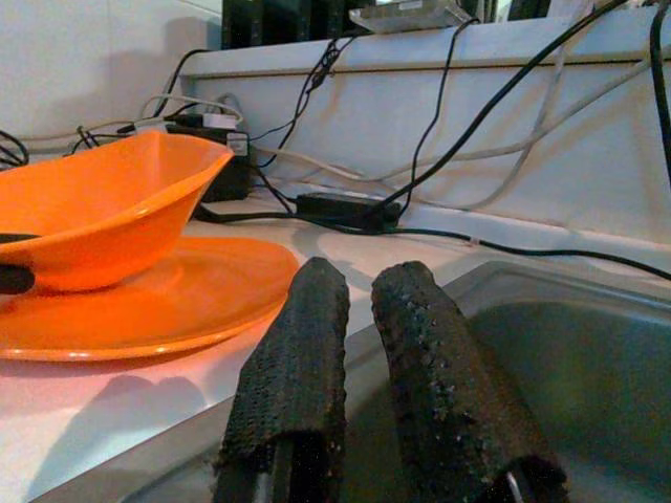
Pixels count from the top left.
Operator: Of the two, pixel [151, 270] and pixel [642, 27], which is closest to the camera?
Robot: pixel [151, 270]
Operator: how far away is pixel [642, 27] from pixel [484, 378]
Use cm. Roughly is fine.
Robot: around 42 cm
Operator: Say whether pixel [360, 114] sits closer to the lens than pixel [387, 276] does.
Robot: no
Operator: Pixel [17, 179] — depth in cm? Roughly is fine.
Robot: around 28 cm
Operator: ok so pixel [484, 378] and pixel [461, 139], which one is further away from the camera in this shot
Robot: pixel [461, 139]
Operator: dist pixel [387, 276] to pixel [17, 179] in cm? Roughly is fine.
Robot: around 29 cm
